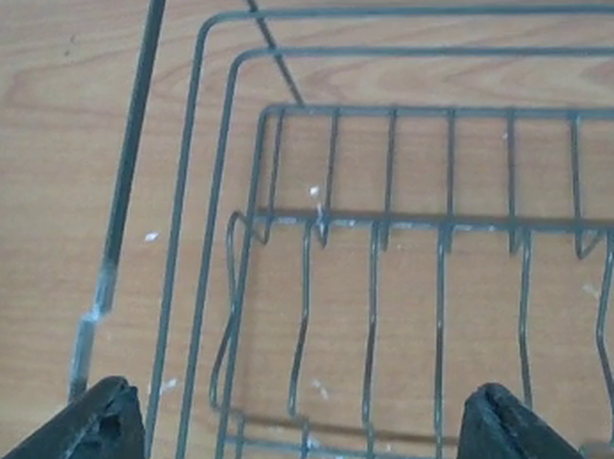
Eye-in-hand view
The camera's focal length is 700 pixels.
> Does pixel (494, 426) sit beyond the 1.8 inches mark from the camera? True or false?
true
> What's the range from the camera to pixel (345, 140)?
roughly 14.5 inches
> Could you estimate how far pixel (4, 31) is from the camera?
roughly 16.6 inches
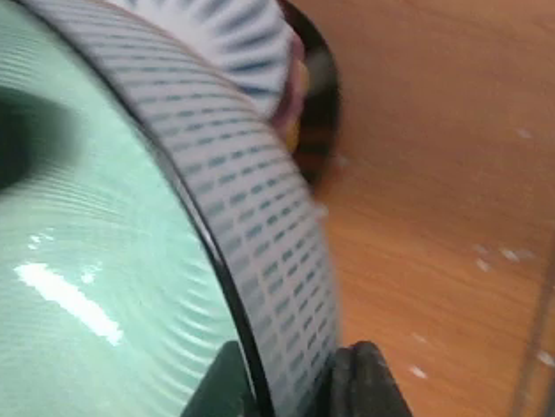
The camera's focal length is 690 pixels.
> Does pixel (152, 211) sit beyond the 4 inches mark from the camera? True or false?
true
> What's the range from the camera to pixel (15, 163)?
roughly 5.4 inches
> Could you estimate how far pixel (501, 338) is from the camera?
roughly 15.0 inches
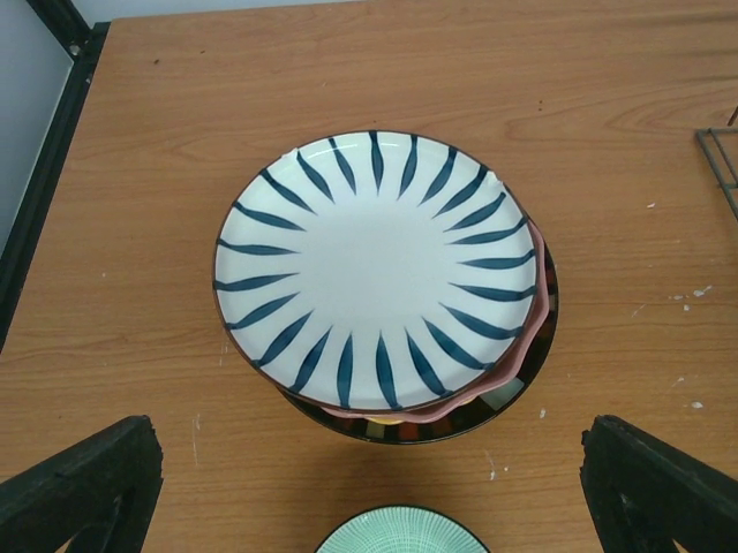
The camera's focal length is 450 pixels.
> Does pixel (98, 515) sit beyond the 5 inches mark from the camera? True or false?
false
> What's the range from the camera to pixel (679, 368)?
roughly 12.3 inches
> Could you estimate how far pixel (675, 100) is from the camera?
roughly 16.2 inches
